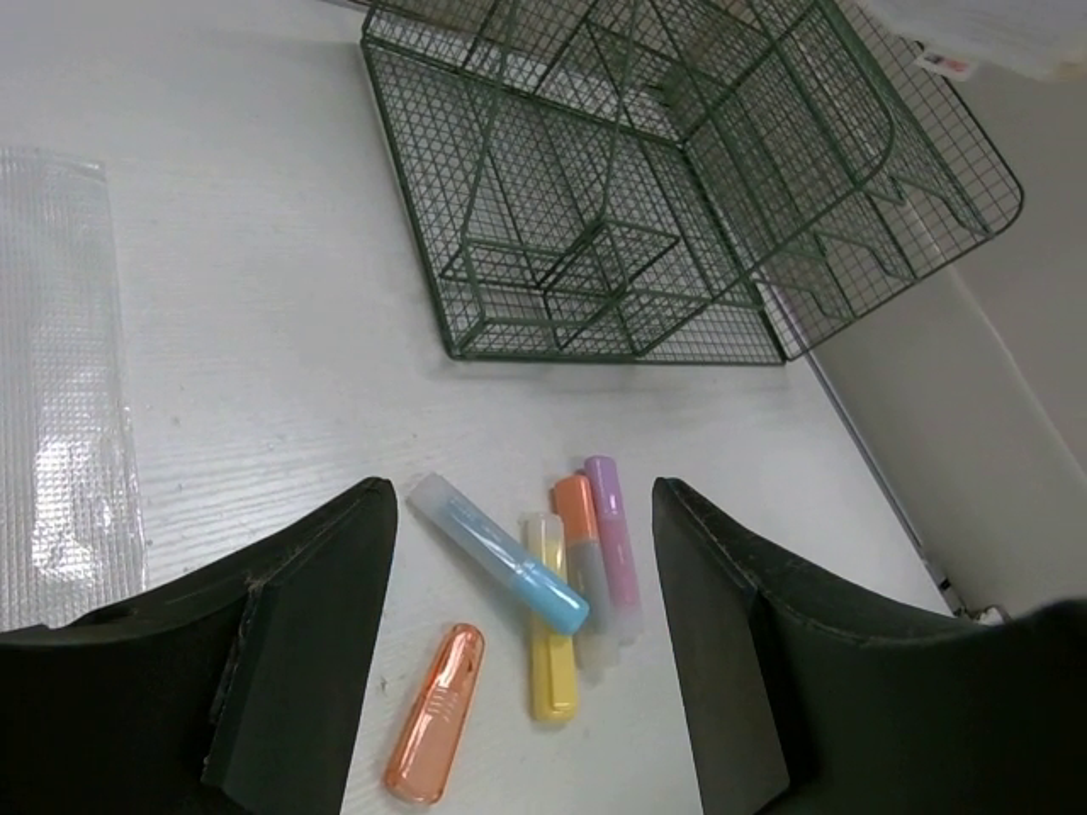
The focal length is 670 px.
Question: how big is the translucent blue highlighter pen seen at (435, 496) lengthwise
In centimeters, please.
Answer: 11.7 centimeters

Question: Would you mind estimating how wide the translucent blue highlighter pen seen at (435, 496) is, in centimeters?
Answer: 2.3 centimeters

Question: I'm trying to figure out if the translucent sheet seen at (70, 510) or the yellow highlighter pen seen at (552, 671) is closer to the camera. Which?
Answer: the translucent sheet

